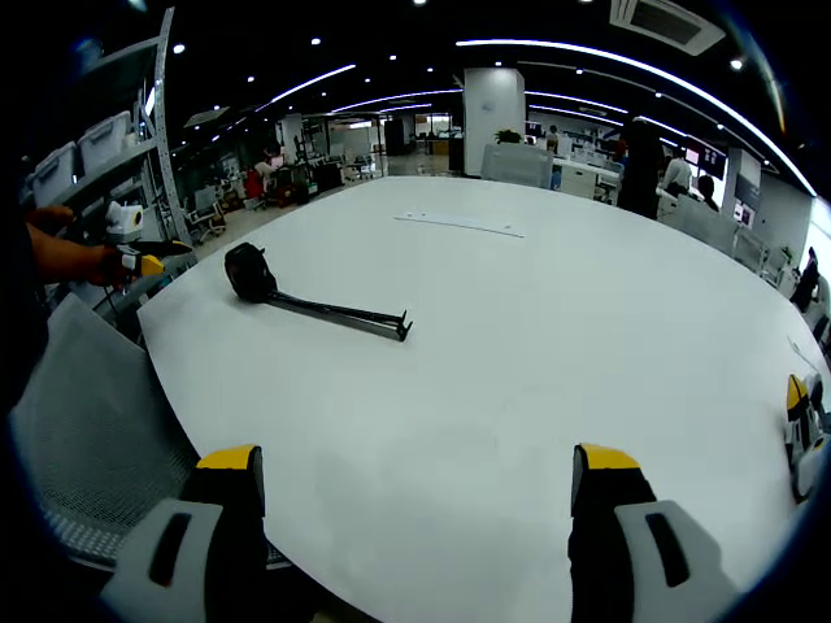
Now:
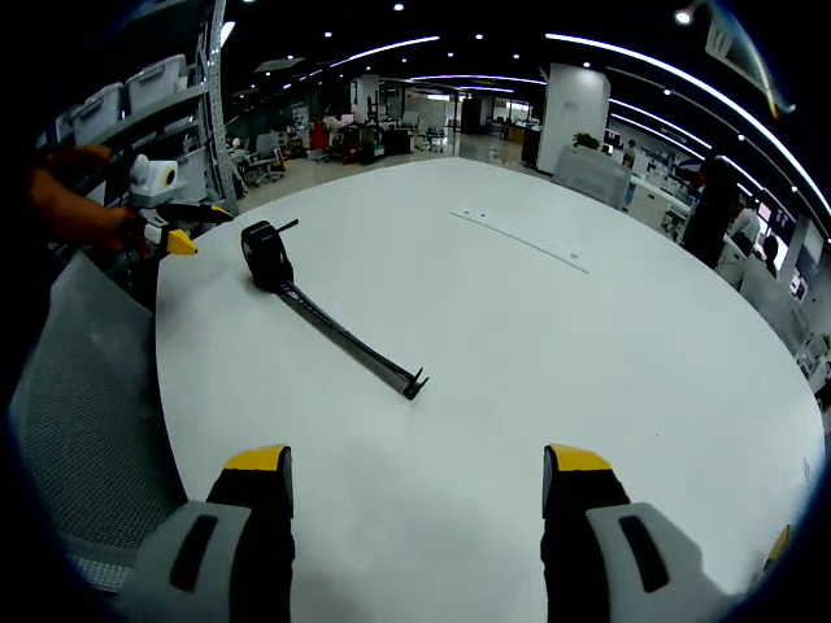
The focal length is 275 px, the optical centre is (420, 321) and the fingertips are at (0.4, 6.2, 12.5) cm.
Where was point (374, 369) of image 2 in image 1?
[366, 328]
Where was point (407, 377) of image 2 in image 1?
[395, 321]
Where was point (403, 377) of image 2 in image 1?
[391, 323]
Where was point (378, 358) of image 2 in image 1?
[368, 317]
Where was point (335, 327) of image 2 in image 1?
[324, 308]
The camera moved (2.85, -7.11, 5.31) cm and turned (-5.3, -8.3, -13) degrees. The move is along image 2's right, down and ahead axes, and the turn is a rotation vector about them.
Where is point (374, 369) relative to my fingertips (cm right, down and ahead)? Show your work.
Match in image 1: (366, 328)
Lens distortion: small
Without the rotation = (366, 328) rotated by (5.3, 8.3, 13) degrees = (409, 295)
Parallax in y = 295 - 369 = -74 px
Pixels from centre = 295 - 321 = -26 px
Depth = (focal length * move down - pixels from centre * move ahead) / parallax = (275 * (-7.11) - (-26) * 5.31) / (-74) = (-1955.25 - (-138.06)) / (-74) = -1817.19 / (-74) = 24.6 cm
Right of the camera = (x - centre x) * depth / focal length = (374 - 420) * 24.6 / 275 = -4.1 cm
Down from the camera = (y - centre y) * depth / focal length = (369 - 321) * 24.6 / 275 = 4.3 cm
Offset = (right, down, depth) - fingertips = (-4.1, 4.3, 24.6) - (0.4, 6.2, 12.5) = (-4.5, -1.9, 12.1) cm
Would closing now pinch that exact spot? no
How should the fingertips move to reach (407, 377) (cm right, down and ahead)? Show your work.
Match in image 1: (395, 321)
Lens distortion: small
Without the rotation = (395, 321) rotated by (5.3, 8.3, 13) degrees = (438, 295)
Parallax in y = 295 - 377 = -82 px
Pixels from centre = 295 - 321 = -26 px
Depth = (focal length * move down - pixels from centre * move ahead) / parallax = (275 * (-7.11) - (-26) * 5.31) / (-82) = (-1955.25 - (-138.06)) / (-82) = -1817.19 / (-82) = 22.2 cm
Right of the camera = (x - centre x) * depth / focal length = (407 - 420) * 22.2 / 275 = -1.0 cm
Down from the camera = (y - centre y) * depth / focal length = (377 - 321) * 22.2 / 275 = 4.5 cm
Offset = (right, down, depth) - fingertips = (-1.0, 4.5, 22.2) - (0.4, 6.2, 12.5) = (-1.4, -1.7, 9.7) cm
Would closing now pinch that exact spot? no
